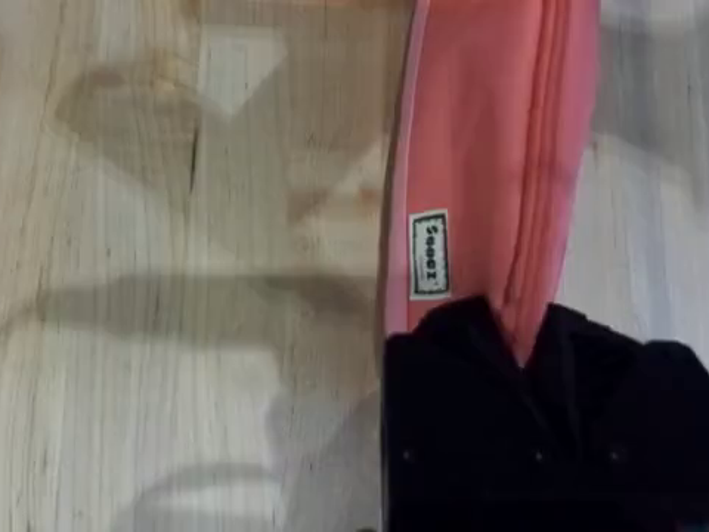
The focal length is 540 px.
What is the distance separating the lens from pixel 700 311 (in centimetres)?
28.8

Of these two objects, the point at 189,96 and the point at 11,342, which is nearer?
the point at 11,342

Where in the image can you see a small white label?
(429, 256)

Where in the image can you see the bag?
(488, 164)

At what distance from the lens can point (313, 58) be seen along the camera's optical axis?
275 millimetres

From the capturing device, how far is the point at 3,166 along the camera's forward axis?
24.4cm

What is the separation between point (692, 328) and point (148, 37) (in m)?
0.32

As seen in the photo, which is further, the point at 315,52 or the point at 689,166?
the point at 689,166

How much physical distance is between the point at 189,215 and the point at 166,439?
0.10 meters

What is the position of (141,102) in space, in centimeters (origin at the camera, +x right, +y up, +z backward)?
(-10.0, 7.7, -25.8)

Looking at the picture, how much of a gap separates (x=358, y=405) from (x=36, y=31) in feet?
0.75

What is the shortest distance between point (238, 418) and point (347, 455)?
53 mm

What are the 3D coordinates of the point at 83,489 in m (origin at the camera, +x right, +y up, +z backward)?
(-0.114, -0.094, -0.229)

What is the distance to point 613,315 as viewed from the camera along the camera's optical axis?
280 millimetres

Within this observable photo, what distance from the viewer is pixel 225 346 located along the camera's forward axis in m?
0.25

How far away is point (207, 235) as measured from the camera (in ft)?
0.83

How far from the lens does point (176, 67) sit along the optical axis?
0.26 meters

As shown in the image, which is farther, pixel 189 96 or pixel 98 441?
pixel 189 96

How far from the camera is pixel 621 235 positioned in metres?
0.29
